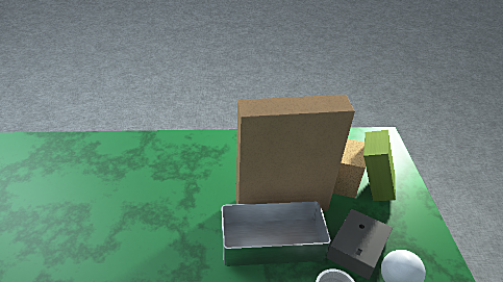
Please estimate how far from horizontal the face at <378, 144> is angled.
approximately 22 deg

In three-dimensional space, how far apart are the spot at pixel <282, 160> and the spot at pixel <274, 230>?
approximately 12.6 cm

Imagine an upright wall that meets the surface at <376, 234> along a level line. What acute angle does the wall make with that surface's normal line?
approximately 0 deg

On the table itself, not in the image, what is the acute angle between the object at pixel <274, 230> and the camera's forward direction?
approximately 82 deg

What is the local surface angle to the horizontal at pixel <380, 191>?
approximately 90 deg

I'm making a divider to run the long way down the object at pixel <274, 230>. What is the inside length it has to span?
approximately 14.9 cm

